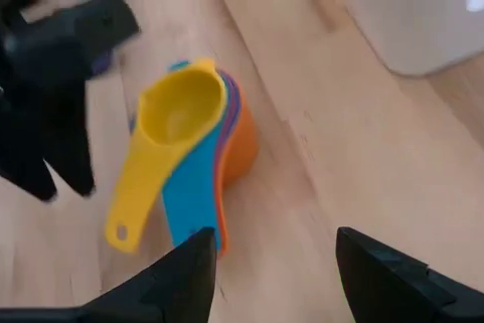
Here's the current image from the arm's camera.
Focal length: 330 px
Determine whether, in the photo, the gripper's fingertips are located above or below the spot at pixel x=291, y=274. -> Above
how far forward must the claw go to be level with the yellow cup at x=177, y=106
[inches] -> 5.8 inches
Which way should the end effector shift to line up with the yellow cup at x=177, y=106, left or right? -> Left
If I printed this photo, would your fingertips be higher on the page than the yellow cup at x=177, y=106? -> No
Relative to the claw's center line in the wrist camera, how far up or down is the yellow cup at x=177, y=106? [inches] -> Up: 1.0 inches
